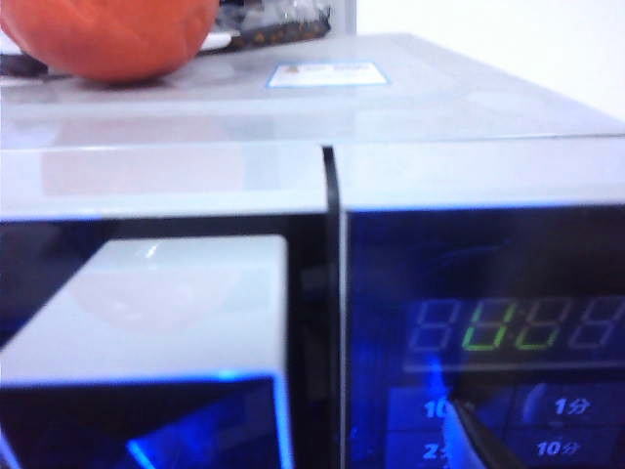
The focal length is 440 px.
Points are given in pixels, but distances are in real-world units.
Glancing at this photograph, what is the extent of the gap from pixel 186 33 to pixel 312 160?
0.089 metres

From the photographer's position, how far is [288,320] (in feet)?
0.205

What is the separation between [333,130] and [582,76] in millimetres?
501

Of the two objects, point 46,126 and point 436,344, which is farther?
point 46,126

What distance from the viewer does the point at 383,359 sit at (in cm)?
9.2

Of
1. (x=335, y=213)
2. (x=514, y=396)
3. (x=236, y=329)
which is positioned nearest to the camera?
(x=236, y=329)

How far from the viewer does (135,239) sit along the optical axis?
77 mm

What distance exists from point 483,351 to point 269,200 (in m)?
0.054

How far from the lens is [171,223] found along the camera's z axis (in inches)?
2.99

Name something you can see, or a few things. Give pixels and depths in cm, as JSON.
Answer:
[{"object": "green digital display", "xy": [513, 327], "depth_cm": 8.9}]

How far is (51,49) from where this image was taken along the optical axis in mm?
138

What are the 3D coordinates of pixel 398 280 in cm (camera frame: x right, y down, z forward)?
(1.5, 0.9, 8.3)

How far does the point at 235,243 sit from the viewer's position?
7.5cm

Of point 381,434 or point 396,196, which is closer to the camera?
point 396,196

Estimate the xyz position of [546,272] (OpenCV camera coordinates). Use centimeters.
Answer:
(4.3, 0.7, 8.3)

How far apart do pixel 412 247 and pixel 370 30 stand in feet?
1.449

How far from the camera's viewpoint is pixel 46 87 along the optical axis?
160 mm

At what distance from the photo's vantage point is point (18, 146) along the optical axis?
101 mm
